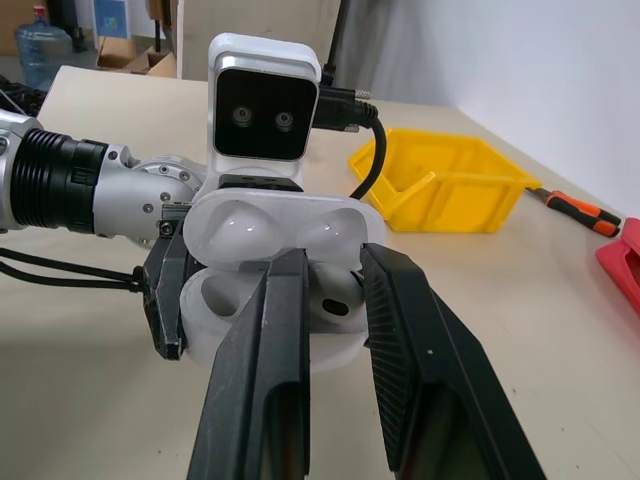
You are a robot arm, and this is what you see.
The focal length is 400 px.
how far away is the white earbud at 335,289 from the camera in this shot
Measure in m. No need to be exact.
0.10
By how much does the camera's distance to point 396,18 exceed its distance to point 203,31? Measure in m. No need to be exact.
0.16
Along the camera's viewing axis, how much farther is point 606,252 than the case at 215,321? Measure in m. No need to be exact.
0.32
i need the depth for point 211,226
Measure in m. No need to be exact.
0.12
